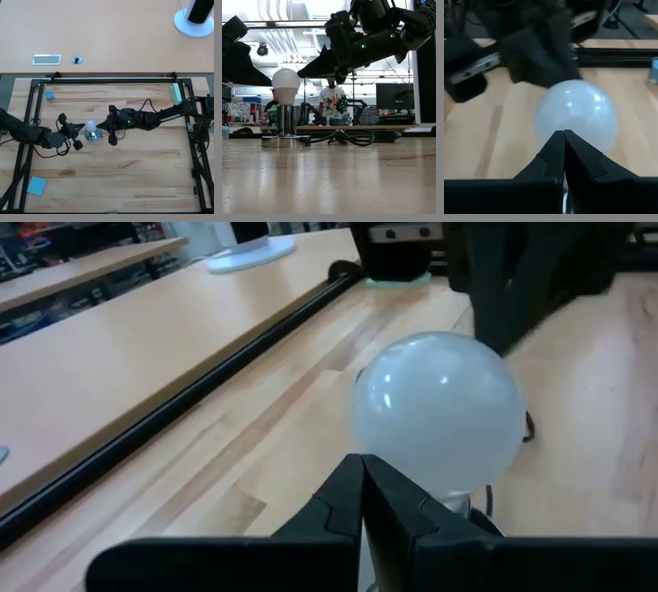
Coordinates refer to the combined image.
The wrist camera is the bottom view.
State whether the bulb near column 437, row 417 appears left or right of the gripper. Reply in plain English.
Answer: Measured against the claw, the bulb near column 437, row 417 lies right.
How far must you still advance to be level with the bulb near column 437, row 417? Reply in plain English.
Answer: Depth-wise, along the approach, the bulb near column 437, row 417 lies in front of the fingers by 0.7 centimeters.
